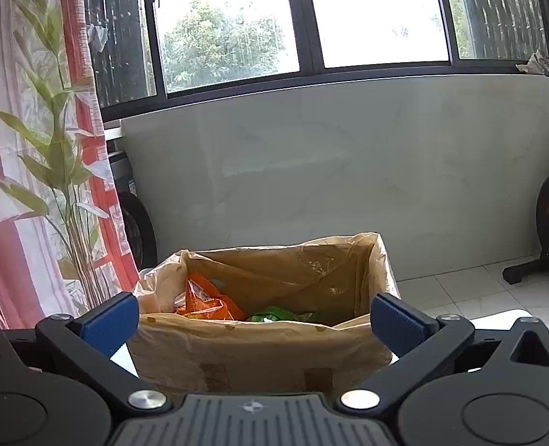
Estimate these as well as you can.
Q: Out of point column 212, row 259 and point column 321, row 60, which one is the farther away?
a. point column 321, row 60
b. point column 212, row 259
A: a
Q: Say the depth of point column 341, row 162.
a. 5.2 feet
b. 3.5 feet
A: a
Q: What is the distance between the camera and point column 188, row 69?
a. 9.7 feet
b. 5.3 feet
A: b
Q: Range to point column 8, row 348?
a. 0.1 feet
b. 0.2 feet
A: b
Q: Along the viewing direction, how far away is point column 476, row 113?
a. 4.9 feet
b. 10.2 feet
c. 21.4 feet
A: a
